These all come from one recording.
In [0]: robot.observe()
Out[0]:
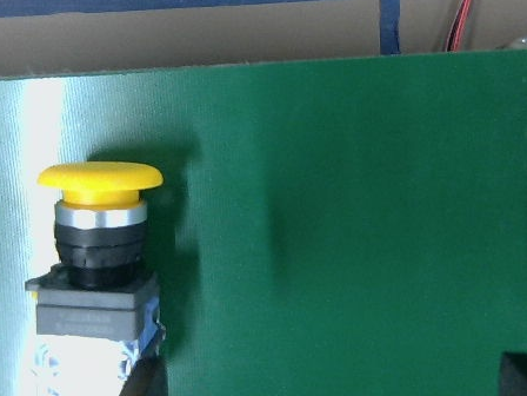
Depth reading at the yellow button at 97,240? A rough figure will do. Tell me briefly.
Approximately 7 in.

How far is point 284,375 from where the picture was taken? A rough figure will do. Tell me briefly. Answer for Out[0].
About 8 in from the camera.

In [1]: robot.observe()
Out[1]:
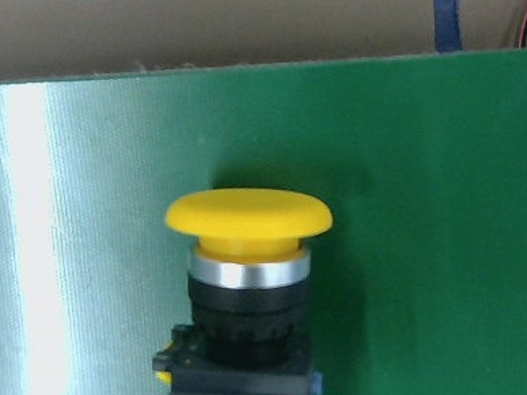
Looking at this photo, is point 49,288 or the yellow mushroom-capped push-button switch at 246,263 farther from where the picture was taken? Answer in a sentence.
That's point 49,288.

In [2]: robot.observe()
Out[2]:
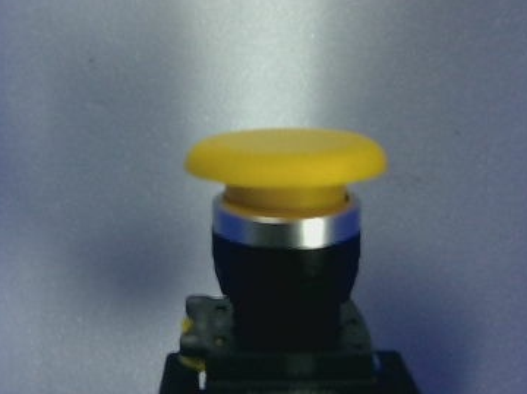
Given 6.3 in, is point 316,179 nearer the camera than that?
yes

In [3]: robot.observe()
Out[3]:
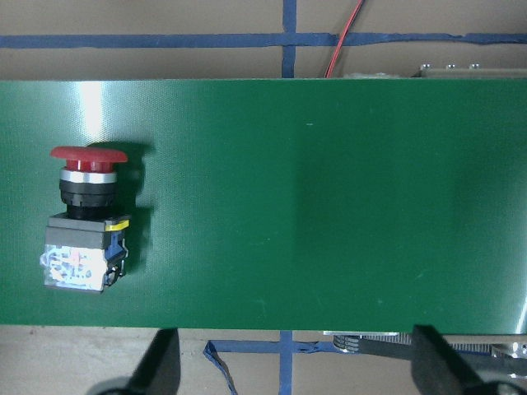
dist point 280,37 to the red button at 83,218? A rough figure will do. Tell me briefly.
~8 in

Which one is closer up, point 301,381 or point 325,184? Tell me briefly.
Point 325,184, I think.

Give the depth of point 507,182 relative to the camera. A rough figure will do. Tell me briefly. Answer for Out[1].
7 in.

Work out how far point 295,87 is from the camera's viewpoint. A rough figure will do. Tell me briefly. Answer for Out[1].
7 in from the camera.

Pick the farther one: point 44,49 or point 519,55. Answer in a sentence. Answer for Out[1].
Point 44,49 is deeper.

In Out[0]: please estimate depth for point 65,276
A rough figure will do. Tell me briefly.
8 in.

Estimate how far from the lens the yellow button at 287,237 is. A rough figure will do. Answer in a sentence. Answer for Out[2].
The camera is 5 in from the yellow button at 287,237.

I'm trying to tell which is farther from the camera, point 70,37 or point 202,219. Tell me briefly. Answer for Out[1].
Point 70,37.

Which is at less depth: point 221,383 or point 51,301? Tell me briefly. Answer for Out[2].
Point 221,383.

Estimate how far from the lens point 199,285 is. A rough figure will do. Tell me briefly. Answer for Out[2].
8 in.

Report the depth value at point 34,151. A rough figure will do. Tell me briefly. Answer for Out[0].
Close to 8 in.

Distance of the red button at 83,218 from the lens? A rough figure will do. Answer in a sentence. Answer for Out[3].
The camera is 8 in from the red button at 83,218.

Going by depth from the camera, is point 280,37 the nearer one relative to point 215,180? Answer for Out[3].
no

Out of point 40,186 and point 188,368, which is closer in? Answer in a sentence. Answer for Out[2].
Point 188,368 is closer to the camera.

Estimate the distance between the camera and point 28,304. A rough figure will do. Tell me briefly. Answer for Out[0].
Somewhere near 8 in.

